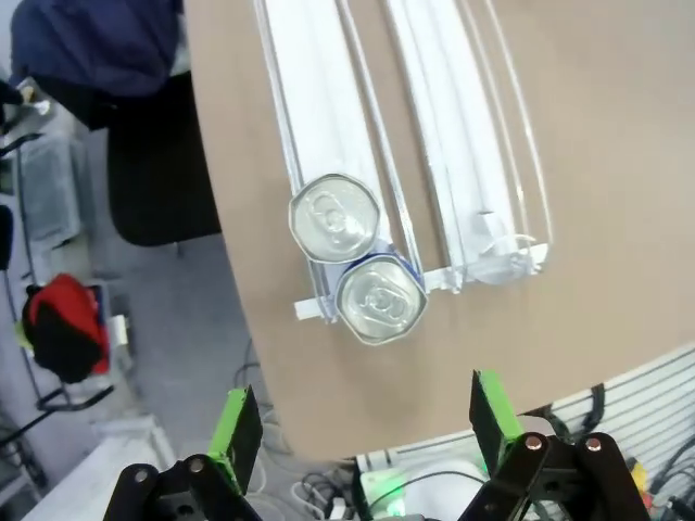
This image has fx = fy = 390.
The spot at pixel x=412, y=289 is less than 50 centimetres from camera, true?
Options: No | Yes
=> Yes
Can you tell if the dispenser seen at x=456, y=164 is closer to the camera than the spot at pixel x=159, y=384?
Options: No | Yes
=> Yes
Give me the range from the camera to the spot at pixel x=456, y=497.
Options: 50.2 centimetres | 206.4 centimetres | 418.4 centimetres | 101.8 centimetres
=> 50.2 centimetres
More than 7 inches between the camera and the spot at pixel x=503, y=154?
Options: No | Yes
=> Yes
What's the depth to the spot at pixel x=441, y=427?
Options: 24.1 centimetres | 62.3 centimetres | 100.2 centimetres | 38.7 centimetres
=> 38.7 centimetres
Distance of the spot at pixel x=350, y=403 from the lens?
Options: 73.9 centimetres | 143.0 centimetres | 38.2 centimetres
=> 38.2 centimetres
